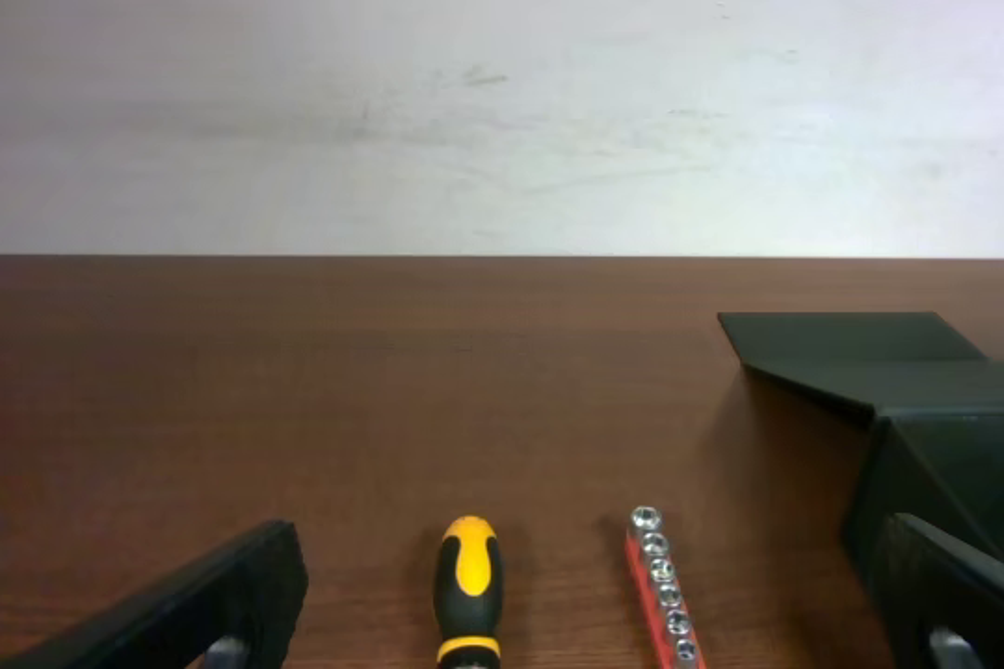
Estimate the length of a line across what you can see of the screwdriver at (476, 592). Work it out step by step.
Physical size ≈ 2.8 cm
Edges: (434, 592), (502, 592)
Size in pixels = 502 - 434 = 68 px
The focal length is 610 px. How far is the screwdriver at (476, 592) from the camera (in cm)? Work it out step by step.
Depth = focal length · physical size / size in pixels = 610 · 2.8 / 68 = 25.1 cm
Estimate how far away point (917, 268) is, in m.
0.641
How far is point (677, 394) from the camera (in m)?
0.423
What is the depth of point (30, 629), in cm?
25.5
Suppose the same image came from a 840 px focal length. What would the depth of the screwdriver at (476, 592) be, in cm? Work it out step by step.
Depth = focal length · physical size / size in pixels = 840 · 2.8 / 68 = 34.6 cm
